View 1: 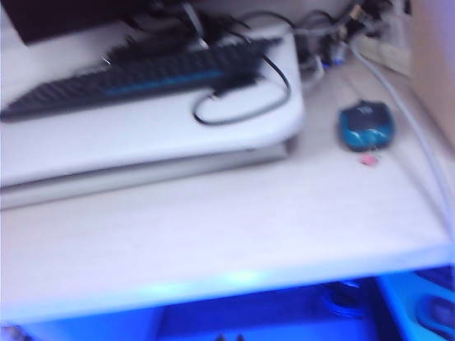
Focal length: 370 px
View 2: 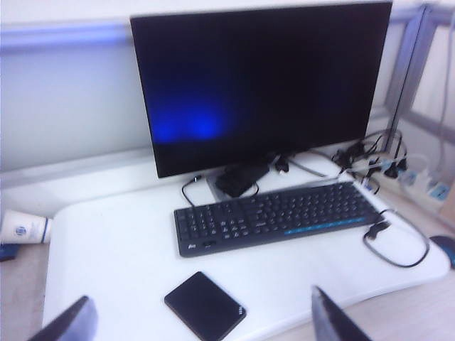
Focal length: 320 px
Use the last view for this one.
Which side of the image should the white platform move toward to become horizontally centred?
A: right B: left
A
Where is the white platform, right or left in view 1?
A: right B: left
A
